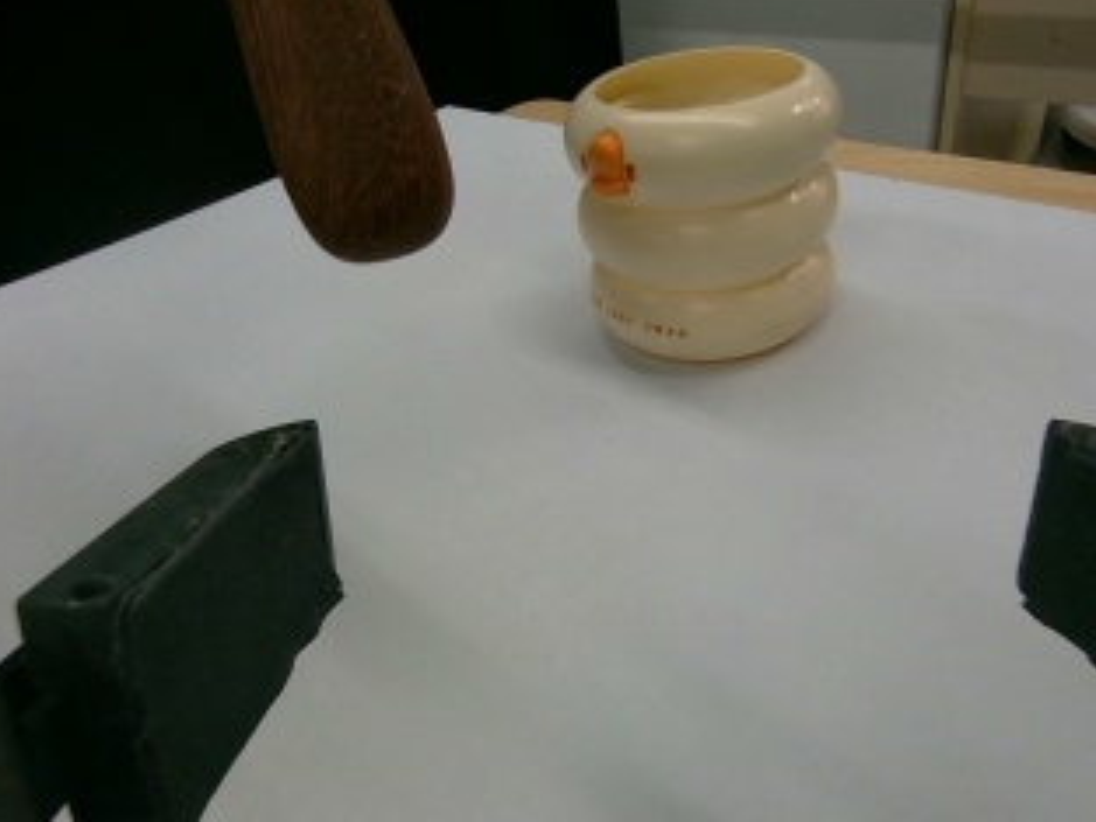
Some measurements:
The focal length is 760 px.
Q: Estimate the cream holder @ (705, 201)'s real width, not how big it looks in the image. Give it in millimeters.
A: About 95 millimeters.
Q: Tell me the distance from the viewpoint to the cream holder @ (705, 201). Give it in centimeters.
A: About 25.9 centimeters.
